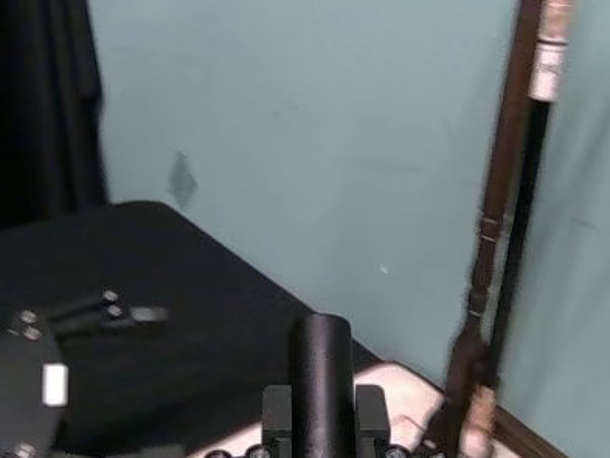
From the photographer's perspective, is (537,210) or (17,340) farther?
(537,210)

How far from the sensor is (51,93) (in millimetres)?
810

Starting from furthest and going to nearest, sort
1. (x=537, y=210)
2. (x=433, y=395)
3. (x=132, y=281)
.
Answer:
(x=132, y=281) > (x=433, y=395) > (x=537, y=210)

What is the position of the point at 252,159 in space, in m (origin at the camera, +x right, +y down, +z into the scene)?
(-0.052, -0.069, 0.602)

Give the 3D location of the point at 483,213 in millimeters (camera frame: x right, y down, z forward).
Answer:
(80, -7, 276)

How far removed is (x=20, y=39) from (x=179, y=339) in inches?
19.65

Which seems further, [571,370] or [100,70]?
[100,70]

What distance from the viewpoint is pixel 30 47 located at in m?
0.78

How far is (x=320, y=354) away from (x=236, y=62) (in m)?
0.46

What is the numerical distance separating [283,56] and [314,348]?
15.63 inches

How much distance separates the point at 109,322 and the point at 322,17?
28.8cm

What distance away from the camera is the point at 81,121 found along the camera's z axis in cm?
84.8

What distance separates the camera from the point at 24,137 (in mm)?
834

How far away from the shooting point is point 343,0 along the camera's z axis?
0.45 m

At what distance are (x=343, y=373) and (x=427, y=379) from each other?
0.34 meters

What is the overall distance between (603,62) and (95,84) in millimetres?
692

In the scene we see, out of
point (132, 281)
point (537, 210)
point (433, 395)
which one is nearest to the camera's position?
point (537, 210)

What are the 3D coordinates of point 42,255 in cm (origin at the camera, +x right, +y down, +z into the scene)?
(-28.2, 2.8, 65.1)

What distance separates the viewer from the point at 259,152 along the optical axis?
58.7cm

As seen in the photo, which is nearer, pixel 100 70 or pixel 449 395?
pixel 449 395

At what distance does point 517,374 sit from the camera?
41.9cm

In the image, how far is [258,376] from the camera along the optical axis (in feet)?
1.59

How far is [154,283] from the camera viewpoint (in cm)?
60.5
